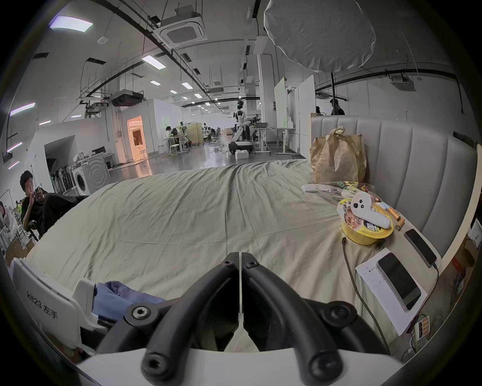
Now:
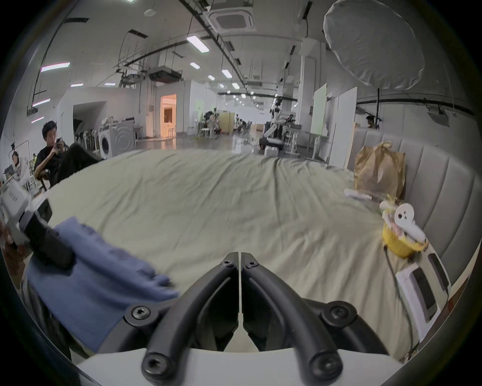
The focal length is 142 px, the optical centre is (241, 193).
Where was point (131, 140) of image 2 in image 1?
[104, 172]
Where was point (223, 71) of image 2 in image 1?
[183, 84]
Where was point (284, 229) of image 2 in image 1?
[229, 243]
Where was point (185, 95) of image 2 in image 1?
[150, 115]
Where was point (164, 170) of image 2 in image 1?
[132, 203]
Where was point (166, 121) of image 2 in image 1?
[136, 143]
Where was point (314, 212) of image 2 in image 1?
[263, 219]
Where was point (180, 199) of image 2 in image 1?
[145, 230]
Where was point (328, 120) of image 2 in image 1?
[291, 112]
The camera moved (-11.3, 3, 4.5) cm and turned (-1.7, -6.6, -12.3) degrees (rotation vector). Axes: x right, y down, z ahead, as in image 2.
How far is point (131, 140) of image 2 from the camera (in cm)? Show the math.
Match in image 1: (104, 172)
Lens distortion: too large to triangulate
Depth by eye: about 209.1 cm
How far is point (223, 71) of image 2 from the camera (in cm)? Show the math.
Match in image 1: (183, 84)
Lens distortion: too large to triangulate
Depth by eye: about 534.1 cm
